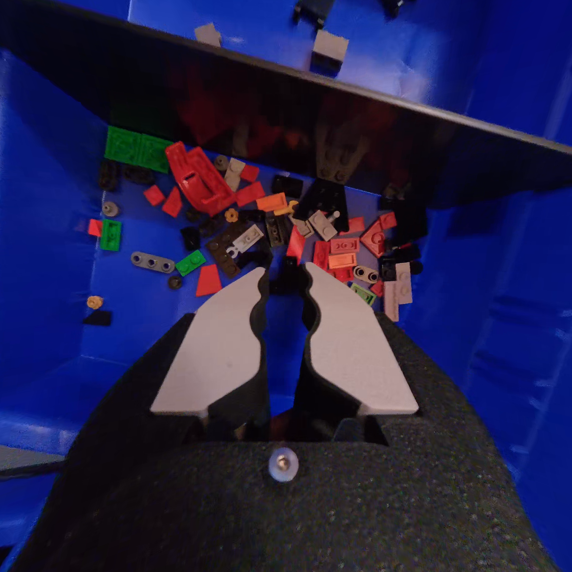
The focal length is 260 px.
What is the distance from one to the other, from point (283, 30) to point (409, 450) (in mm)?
184

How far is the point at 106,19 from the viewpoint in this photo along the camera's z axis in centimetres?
6.3

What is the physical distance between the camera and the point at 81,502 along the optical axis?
0.158ft

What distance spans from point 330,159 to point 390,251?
0.206 feet

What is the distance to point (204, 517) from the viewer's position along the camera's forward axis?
0.043m

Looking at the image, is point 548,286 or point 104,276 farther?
point 104,276

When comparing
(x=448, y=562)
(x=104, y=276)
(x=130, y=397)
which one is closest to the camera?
(x=448, y=562)

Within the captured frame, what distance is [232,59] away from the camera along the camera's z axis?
0.066 m

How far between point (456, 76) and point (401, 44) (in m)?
0.034

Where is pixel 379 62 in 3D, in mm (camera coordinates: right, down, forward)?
(50, -117, 134)

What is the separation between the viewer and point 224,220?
0.142m

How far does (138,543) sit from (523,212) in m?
0.145

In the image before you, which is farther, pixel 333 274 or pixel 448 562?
pixel 333 274

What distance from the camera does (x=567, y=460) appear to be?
72 mm

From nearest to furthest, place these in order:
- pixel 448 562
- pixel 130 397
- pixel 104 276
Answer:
1. pixel 448 562
2. pixel 130 397
3. pixel 104 276

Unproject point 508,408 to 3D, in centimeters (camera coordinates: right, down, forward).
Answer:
(7.9, 4.3, 8.9)

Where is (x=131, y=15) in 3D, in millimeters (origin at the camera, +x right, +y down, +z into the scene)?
(-76, -134, 128)

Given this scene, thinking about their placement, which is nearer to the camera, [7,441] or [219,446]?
[219,446]

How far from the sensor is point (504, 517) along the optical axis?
0.148 ft

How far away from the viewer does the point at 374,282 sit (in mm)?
146

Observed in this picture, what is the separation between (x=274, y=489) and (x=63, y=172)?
14.9cm

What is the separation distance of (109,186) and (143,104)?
0.055 m

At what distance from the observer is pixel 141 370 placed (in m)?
0.073
